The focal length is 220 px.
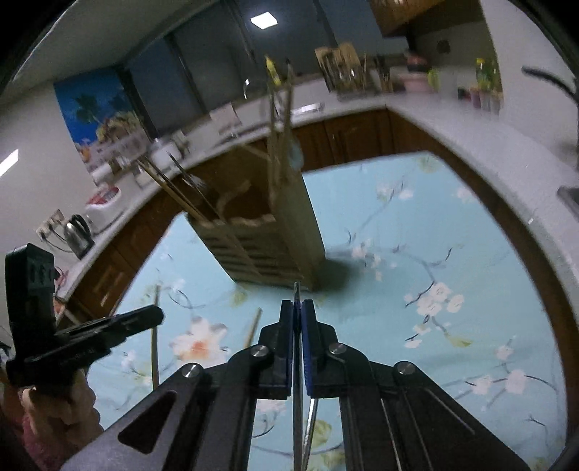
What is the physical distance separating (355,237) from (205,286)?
263mm

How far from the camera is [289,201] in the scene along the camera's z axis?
0.724 ft

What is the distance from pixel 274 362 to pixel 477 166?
1.486 feet

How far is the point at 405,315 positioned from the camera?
0.21 meters

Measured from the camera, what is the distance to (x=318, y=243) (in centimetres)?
29.3

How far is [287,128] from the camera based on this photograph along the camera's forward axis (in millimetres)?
180

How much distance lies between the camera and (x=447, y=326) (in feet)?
0.59

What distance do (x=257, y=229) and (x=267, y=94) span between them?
1663 millimetres

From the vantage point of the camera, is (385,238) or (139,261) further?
(139,261)

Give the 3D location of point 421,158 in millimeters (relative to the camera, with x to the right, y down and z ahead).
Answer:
(303, -214, 440)

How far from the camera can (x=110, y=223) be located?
3.261 feet

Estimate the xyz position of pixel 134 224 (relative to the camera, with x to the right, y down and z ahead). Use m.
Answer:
(-0.921, -0.141, 1.043)

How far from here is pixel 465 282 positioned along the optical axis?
0.20 meters

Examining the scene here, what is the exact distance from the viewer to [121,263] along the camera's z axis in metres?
0.93

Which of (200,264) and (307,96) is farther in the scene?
(307,96)

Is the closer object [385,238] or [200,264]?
[385,238]

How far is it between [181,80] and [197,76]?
193 millimetres
